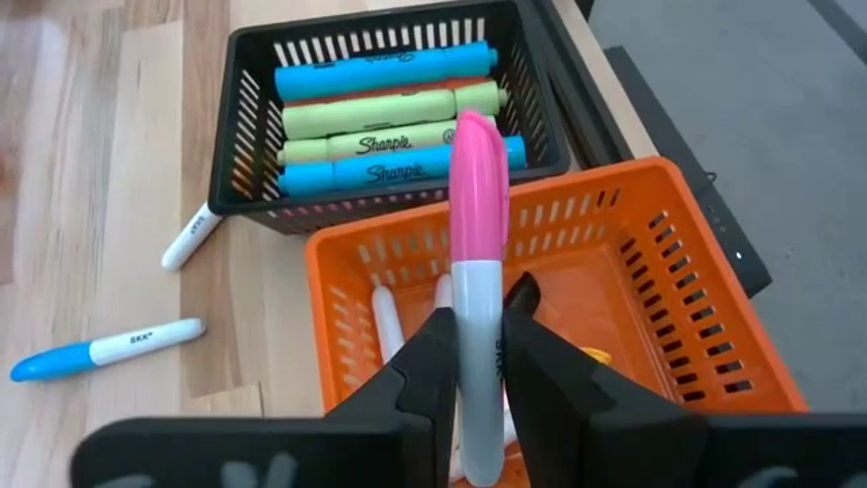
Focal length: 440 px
Relative to the fingertips, is the black bin at pixel x=258, y=100 or the pink-capped marker at pixel x=477, y=258 nearer?
1: the black bin
2: the pink-capped marker

2

Robot self-check: advance 15 centimetres in gripper direction; still short of the orange bin at pixel x=678, y=293?
1: Yes
2: No

2

On which side, left or right, of the fingers is the orange bin at pixel x=678, y=293?
1: left
2: right

2

